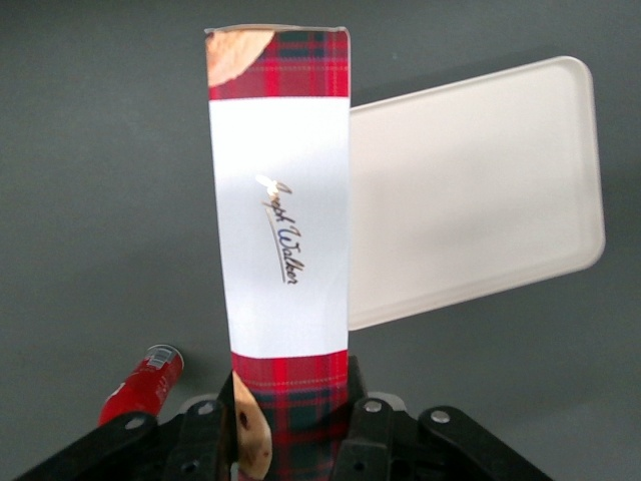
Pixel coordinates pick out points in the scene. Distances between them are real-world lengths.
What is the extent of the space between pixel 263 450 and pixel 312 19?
44.7cm

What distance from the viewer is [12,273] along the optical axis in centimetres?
45.5

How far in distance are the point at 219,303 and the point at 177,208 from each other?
4.99 inches

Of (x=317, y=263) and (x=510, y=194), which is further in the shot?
(x=510, y=194)

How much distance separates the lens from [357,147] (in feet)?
1.531

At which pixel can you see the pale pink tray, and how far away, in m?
(471, 190), 0.492 m

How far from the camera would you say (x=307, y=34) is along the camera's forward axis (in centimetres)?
10.3

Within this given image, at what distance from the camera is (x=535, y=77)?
472 millimetres

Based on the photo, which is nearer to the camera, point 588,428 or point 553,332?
point 553,332

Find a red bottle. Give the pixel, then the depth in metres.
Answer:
(142, 386), 0.401 metres

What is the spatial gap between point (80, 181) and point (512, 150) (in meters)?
0.520

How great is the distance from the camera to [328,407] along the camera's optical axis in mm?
117

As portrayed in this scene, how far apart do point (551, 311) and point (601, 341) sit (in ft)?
0.322

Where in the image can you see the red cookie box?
[281, 241]

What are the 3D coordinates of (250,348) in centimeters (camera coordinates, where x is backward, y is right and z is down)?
(-11.4, -2.1, 3.0)

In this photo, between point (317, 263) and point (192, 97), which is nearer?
point (317, 263)

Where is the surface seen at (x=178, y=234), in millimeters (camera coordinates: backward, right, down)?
(-466, -174, -13)

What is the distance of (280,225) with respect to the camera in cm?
10.9

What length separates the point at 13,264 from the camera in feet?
1.485

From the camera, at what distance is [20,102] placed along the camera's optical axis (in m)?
0.420
